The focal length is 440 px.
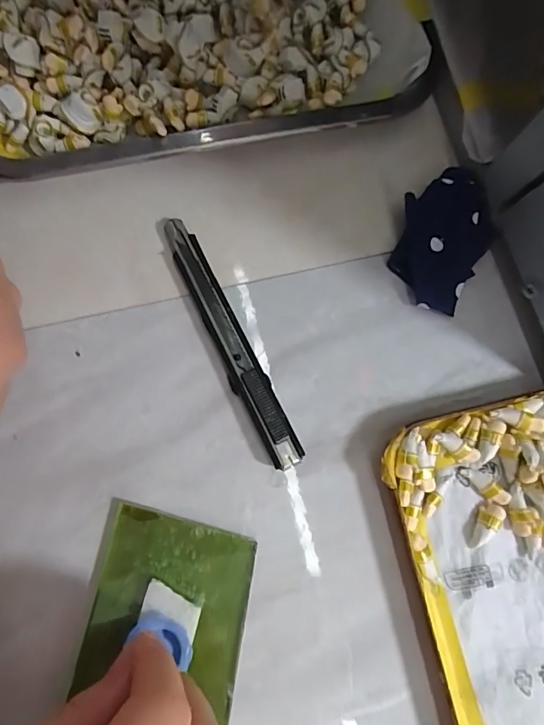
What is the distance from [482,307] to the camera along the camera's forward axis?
233 mm

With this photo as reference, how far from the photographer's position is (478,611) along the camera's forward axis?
203mm

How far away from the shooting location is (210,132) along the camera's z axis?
21.8cm

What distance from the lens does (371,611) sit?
0.662 feet

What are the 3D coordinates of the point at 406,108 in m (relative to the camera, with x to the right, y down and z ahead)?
(0.070, -0.135, 0.234)

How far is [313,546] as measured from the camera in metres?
0.205

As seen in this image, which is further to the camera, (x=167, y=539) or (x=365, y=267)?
(x=365, y=267)

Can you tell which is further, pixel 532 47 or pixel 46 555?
pixel 532 47

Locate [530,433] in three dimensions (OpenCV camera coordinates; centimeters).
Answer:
(11.7, 3.2, 21.4)

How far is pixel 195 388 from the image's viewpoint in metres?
0.212

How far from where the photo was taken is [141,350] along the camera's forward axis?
0.215m

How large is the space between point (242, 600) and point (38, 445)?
4.58 inches

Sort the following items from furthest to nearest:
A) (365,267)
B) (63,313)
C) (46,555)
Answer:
(365,267)
(63,313)
(46,555)

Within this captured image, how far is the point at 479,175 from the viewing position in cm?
23.1

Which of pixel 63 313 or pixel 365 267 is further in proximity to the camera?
pixel 365 267

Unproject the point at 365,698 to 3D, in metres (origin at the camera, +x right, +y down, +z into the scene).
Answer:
(0.038, 0.142, 0.195)

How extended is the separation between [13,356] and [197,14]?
0.210m

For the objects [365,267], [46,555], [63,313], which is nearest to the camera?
[46,555]

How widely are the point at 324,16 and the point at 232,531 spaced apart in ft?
0.919

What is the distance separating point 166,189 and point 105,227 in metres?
0.039

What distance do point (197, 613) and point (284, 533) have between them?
0.050 m

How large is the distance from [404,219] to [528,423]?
115mm

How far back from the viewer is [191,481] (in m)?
0.203
